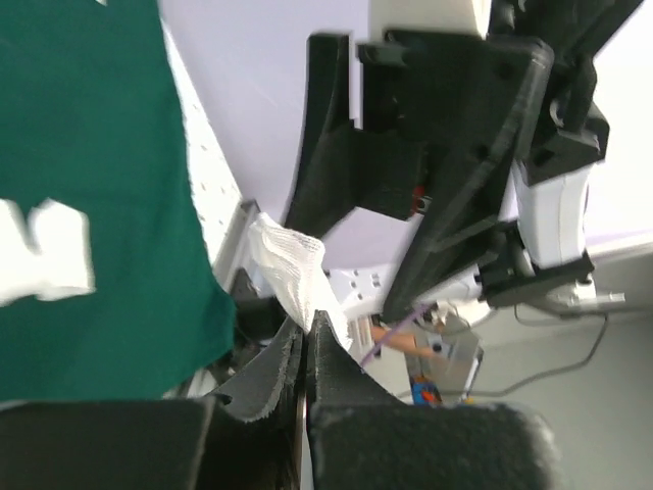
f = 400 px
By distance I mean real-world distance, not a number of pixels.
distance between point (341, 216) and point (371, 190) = 25 millimeters
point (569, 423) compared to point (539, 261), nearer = point (539, 261)
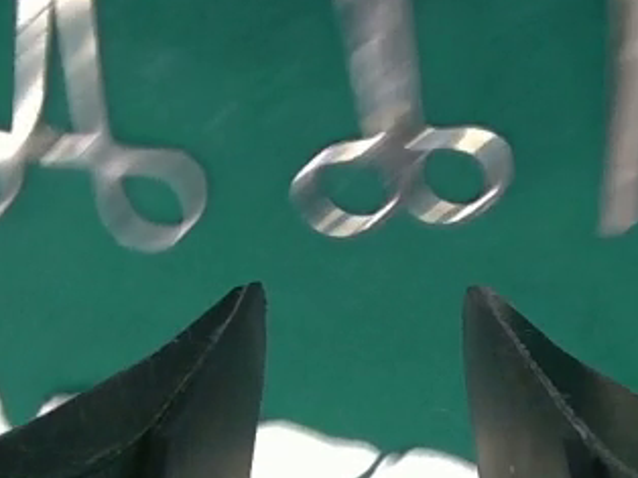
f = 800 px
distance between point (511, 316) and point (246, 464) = 48 millimeters
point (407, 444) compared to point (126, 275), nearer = point (126, 275)
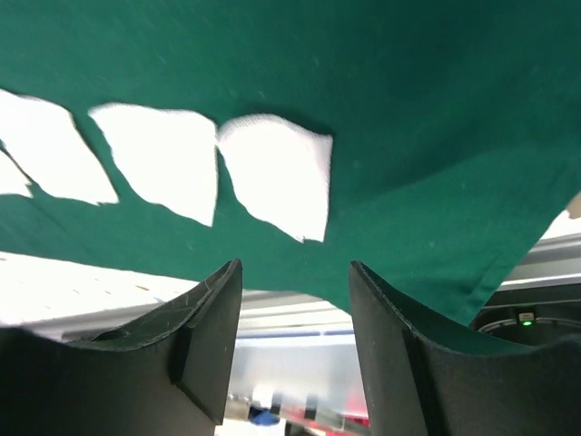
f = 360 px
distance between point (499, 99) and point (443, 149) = 26 millimeters
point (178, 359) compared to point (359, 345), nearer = point (178, 359)
